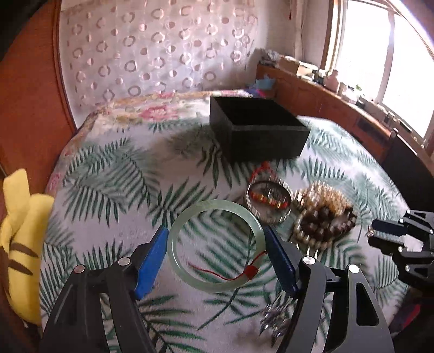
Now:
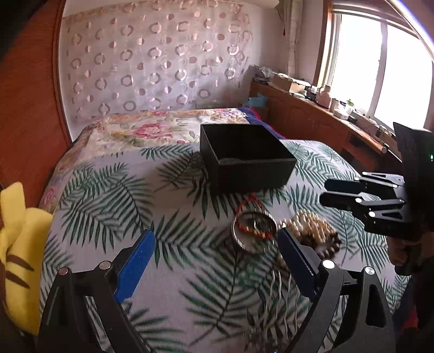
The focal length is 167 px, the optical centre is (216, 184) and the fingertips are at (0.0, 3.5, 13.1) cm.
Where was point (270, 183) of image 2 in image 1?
[284, 152]
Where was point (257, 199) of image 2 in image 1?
[270, 168]
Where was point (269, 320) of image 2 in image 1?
[286, 298]
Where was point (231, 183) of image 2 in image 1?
[244, 149]
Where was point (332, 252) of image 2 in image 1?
[348, 227]
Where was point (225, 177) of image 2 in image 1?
[238, 143]
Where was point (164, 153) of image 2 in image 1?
[172, 127]
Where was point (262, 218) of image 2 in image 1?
[276, 188]
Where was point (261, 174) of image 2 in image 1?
[275, 142]
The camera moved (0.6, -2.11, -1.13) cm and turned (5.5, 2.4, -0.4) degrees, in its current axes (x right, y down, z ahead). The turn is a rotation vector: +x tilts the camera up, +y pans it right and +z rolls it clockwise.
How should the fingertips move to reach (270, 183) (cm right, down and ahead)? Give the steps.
In image 1: (284, 152)
Lens distortion: too large to triangulate
Depth ≈ 25.2 cm
Right of the camera ≈ 8.4 cm
Down from the camera ≈ -0.2 cm
From the fingertips = (right, down, depth) − fingertips = (8.4, -0.2, 25.2) − (0.0, 3.5, 13.1) = (8.4, -3.7, 12.1) cm
Is that point where the fingertips would close? no
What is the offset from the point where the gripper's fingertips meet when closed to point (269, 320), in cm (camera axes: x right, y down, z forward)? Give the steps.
In image 1: (286, 298)
Lens distortion: too large to triangulate
Depth ≈ 12.0 cm
Right of the camera ≈ 5.2 cm
Down from the camera ≈ 13.5 cm
From the fingertips = (right, down, depth) − fingertips = (5.2, 13.5, 12.0) − (0.0, 3.5, 13.1) = (5.2, 10.0, -1.1) cm
Is that point where the fingertips would close? no
